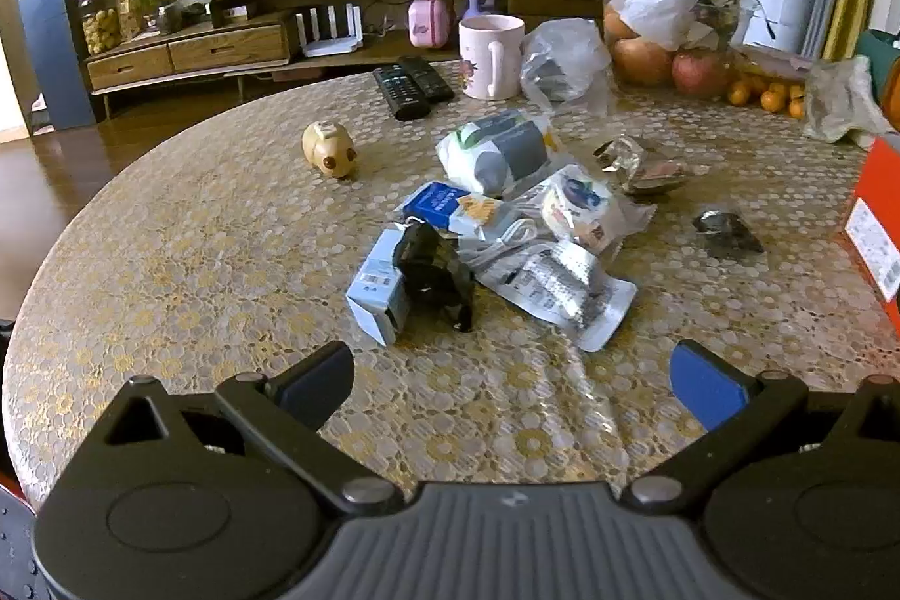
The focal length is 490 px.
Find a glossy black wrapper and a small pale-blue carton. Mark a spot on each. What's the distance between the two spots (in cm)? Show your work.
Glossy black wrapper: at (433, 269), depth: about 29.9 cm
Small pale-blue carton: at (381, 297), depth: about 29.8 cm
Gap in the image plane: about 3.8 cm
Depth gap = 29.9 - 29.8 = 0.1 cm
Distance = sqrt(gap in the image plane^2 + depth gap^2) = sqrt(3.8^2 + 0.1^2) = 3.8 cm
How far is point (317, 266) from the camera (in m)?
0.364
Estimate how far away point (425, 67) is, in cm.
66.0
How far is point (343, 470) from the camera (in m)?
0.063
